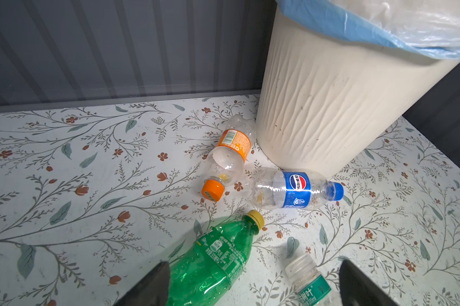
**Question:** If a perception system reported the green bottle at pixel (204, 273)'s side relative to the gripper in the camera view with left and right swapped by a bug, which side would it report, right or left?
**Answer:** right

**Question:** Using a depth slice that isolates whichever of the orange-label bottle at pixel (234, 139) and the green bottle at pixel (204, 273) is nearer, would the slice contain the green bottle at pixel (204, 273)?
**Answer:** yes

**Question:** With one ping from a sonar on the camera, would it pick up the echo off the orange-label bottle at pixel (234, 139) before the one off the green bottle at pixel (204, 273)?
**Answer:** no

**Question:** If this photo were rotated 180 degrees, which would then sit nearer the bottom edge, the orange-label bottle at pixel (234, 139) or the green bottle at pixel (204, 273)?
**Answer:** the orange-label bottle

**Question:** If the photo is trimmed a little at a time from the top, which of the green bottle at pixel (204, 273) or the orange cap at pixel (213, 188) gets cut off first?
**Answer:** the orange cap

